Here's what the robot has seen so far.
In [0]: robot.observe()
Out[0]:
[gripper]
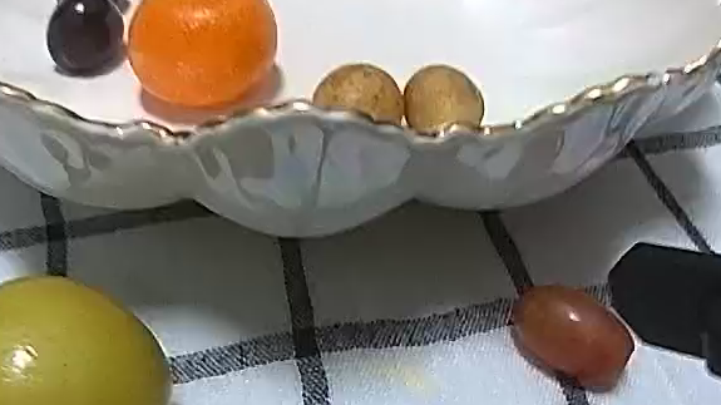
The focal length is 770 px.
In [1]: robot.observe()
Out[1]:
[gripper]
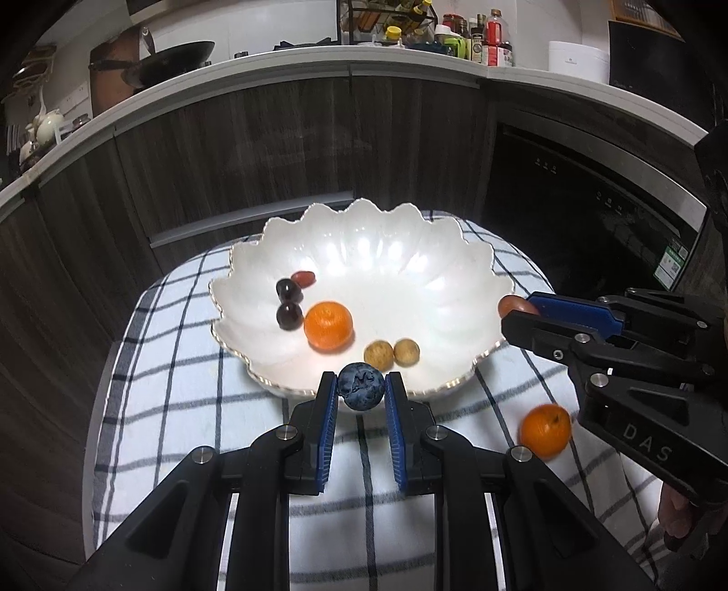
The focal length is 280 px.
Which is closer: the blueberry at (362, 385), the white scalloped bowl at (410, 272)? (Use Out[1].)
When the blueberry at (362, 385) and the white scalloped bowl at (410, 272) are compared by distance to the camera, the closer is the blueberry.

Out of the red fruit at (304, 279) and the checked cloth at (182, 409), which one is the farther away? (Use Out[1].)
From the camera's viewpoint, the farther of the red fruit at (304, 279) and the checked cloth at (182, 409) is the red fruit.

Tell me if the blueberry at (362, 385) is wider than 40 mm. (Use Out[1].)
no

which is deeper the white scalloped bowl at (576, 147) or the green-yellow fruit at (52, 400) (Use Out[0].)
Checking the white scalloped bowl at (576, 147) against the green-yellow fruit at (52, 400), the farther from the camera turns out to be the white scalloped bowl.

